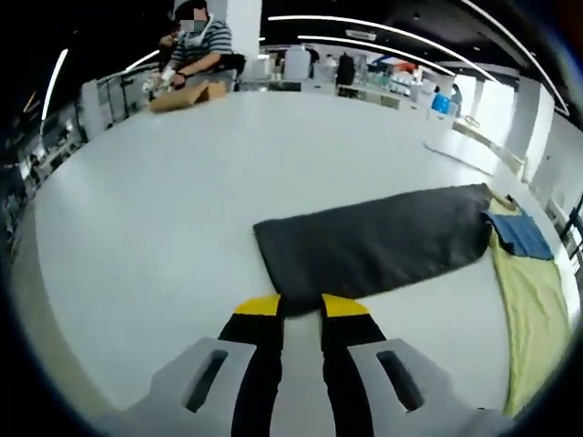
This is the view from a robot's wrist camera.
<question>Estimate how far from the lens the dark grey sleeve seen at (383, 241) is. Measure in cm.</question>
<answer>17.3</answer>
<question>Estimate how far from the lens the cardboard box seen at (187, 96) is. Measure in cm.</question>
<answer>61.0</answer>
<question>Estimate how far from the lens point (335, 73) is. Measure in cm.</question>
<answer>177.1</answer>
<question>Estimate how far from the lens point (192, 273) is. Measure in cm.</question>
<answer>15.6</answer>
